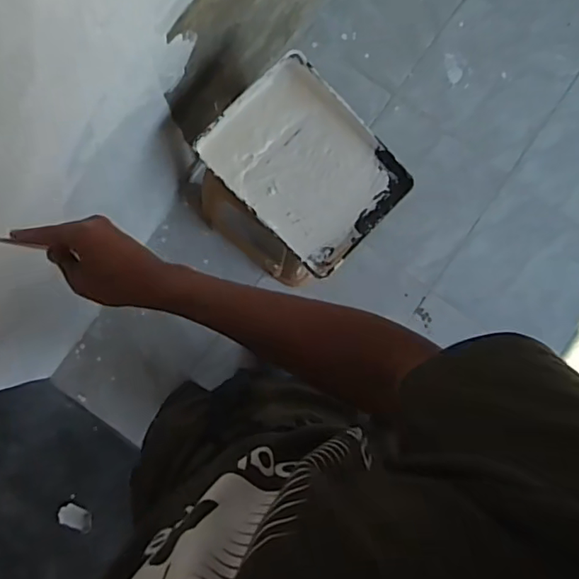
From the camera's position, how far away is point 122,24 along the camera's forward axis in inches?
26.89

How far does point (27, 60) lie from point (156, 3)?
0.227 meters

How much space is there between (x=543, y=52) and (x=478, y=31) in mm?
202

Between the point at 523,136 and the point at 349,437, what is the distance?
1.391 metres

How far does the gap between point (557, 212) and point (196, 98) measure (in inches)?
41.08

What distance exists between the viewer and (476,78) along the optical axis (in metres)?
1.530

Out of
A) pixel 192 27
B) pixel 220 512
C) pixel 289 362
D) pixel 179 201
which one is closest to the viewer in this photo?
pixel 220 512

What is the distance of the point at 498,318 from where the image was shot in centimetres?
148.7

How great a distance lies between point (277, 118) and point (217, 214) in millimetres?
339

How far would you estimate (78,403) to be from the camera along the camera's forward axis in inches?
57.27

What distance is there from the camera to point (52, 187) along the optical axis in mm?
815

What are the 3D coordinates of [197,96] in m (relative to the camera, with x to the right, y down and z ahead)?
(-0.186, -0.391, 1.100)

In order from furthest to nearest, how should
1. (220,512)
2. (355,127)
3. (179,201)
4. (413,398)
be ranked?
(179,201), (355,127), (413,398), (220,512)

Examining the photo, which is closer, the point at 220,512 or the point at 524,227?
the point at 220,512

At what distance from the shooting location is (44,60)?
1.945 feet

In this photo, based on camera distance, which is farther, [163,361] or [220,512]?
[163,361]

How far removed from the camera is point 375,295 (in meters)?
1.507

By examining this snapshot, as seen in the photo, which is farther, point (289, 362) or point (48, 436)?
point (48, 436)

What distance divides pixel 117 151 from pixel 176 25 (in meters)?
0.232

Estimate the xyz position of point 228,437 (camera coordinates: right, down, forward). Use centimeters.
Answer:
(-5.9, 14.1, 53.9)

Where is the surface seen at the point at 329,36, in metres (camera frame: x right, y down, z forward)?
(0.111, -0.703, 1.505)

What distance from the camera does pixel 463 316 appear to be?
1.486 m

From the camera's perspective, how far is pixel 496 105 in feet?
5.046
